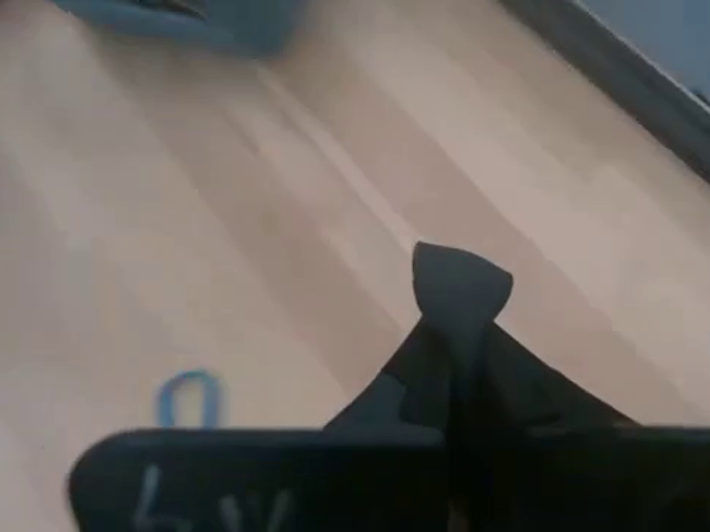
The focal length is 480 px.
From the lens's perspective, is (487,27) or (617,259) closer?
(617,259)

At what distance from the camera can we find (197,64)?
0.35 m

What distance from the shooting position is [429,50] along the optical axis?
311mm

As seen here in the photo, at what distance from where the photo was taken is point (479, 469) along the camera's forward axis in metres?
0.08

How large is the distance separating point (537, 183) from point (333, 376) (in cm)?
16.6

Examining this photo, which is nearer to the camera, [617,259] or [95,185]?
[617,259]

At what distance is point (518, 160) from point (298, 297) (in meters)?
0.16

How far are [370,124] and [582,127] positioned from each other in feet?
0.43

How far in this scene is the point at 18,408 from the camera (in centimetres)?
31.8

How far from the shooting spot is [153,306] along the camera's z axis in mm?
314

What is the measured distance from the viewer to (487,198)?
0.28 metres

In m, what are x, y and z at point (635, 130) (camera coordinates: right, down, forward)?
(0.168, -0.081, 0.272)

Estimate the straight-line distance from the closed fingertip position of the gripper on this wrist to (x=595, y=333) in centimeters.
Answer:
18.7

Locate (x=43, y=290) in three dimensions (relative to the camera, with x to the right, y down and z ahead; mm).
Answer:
(-203, 16, 333)

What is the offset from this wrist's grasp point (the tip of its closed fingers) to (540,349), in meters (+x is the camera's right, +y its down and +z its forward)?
(0.083, 0.028, 0.152)

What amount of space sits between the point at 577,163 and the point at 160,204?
266mm

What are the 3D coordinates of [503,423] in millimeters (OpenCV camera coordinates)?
(20, 21, 64)

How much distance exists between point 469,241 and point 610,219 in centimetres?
8.2

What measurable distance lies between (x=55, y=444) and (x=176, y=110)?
227 millimetres

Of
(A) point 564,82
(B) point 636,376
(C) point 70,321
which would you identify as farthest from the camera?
(C) point 70,321

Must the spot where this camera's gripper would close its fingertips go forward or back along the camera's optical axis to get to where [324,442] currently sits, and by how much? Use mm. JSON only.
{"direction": "back", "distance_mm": 72}

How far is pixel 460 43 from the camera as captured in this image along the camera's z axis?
307 mm

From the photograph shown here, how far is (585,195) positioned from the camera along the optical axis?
271mm

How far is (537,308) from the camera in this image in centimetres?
26.5

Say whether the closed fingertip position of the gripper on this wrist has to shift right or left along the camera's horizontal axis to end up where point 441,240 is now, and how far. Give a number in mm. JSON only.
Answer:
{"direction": "right", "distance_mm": 32}

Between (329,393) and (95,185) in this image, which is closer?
(329,393)

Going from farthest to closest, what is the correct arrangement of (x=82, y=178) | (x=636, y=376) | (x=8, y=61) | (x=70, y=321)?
1. (x=8, y=61)
2. (x=82, y=178)
3. (x=70, y=321)
4. (x=636, y=376)
